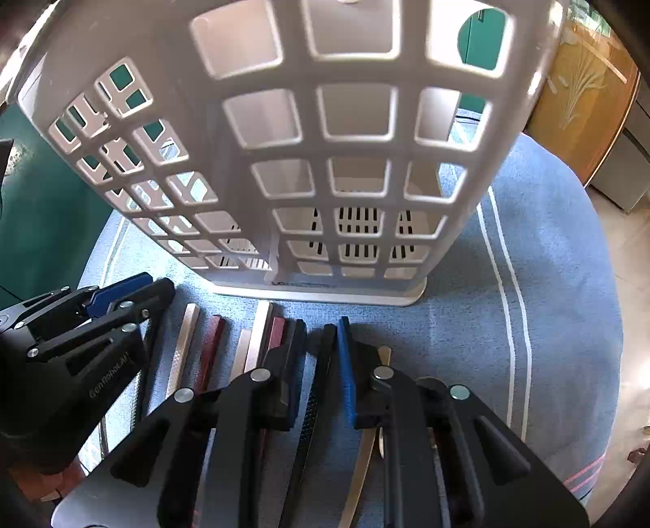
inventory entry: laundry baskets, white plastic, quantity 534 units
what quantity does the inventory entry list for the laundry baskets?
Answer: 534 units
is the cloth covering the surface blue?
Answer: yes, it's blue
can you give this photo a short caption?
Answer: robot grippers by a plastic basket
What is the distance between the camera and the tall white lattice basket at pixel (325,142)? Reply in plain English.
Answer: Looks like 4.8 cm.
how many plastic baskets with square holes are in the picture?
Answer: there is one basket.
